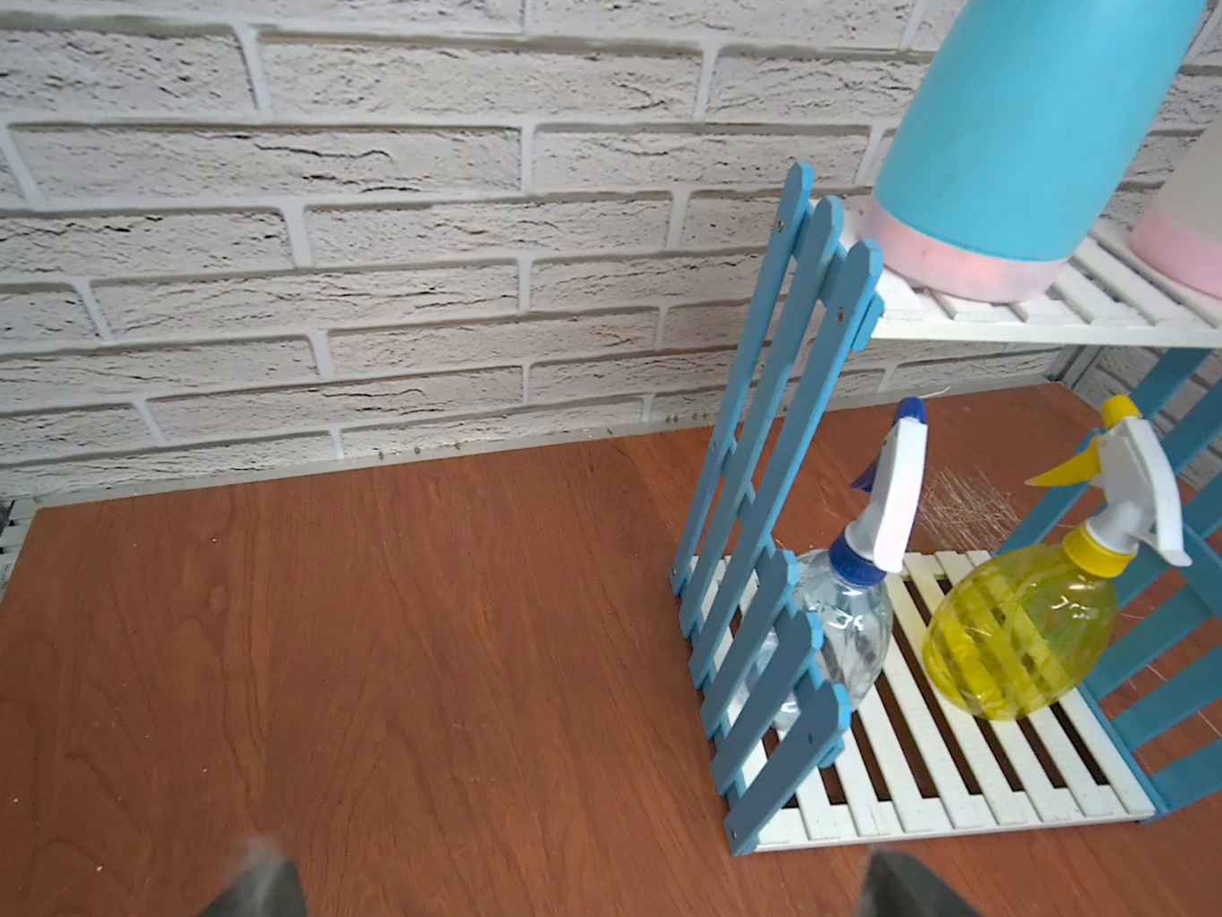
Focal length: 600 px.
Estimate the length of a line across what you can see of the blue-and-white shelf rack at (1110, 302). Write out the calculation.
Actual size ≈ 32.9 cm
Opposite edges: (1013, 828), (1112, 228)
Size in pixels = √((1112 − 1013)² + (828 − 228)²) = 608 px
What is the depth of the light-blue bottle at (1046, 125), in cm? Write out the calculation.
Actual size ≈ 7.8 cm
Opposite edges: (931, 65), (1128, 168)
Size in pixels = √((1128 − 931)² + (168 − 65)²) = 222 px
Depth = focal length × actual size ÷ size in pixels = 600 × 7.8 ÷ 222 = 21.1 cm
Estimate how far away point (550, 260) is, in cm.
51.2
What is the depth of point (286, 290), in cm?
46.6
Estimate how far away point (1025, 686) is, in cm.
39.7
